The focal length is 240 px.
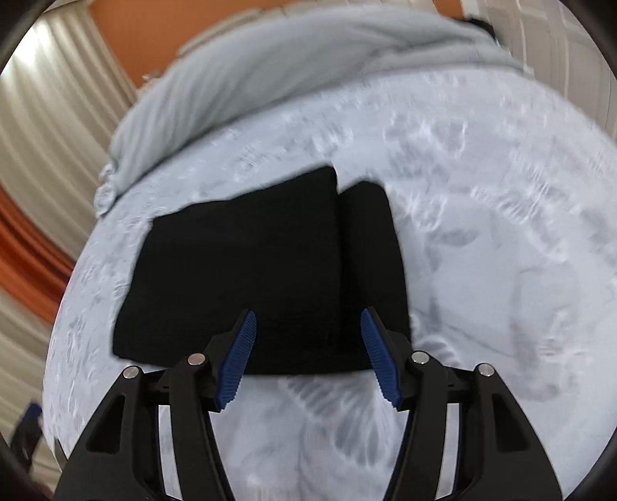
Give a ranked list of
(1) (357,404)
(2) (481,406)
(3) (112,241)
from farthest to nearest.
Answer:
(3) (112,241) > (1) (357,404) > (2) (481,406)

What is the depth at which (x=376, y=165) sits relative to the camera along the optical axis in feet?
0.89

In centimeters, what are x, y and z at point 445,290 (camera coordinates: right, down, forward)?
(10.8, 3.1, 16.0)

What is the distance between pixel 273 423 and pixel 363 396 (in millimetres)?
71

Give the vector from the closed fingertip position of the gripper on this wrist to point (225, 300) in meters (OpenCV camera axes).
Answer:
(-0.069, 0.006, 0.058)

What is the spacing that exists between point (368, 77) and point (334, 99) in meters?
0.16

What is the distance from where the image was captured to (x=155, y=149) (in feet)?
1.89

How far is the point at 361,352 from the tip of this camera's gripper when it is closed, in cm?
5.1

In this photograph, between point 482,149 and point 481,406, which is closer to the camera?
point 481,406

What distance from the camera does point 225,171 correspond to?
0.41m

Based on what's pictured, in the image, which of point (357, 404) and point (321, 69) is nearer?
point (357, 404)

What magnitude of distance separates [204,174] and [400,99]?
0.43 meters

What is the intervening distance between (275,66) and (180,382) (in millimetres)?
642

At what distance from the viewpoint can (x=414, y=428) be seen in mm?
45

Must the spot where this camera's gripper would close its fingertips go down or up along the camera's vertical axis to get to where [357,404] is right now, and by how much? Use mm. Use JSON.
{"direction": "down", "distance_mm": 70}

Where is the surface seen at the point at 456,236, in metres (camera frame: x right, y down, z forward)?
(0.134, -0.013, 0.182)

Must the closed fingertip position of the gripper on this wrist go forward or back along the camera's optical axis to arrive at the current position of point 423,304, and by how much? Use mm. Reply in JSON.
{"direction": "forward", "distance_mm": 32}

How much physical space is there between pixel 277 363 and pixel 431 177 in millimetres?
243

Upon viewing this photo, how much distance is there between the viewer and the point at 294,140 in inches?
15.28

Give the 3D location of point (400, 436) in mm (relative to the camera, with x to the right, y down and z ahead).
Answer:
(62, 122, 111)

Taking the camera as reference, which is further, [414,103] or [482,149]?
[414,103]

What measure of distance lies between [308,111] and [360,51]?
0.26 metres

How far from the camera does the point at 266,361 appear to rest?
6.37 inches

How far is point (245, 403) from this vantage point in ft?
0.52

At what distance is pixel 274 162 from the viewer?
0.36 m

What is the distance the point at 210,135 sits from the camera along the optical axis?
62.9cm

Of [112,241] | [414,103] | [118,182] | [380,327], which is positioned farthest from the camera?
[118,182]
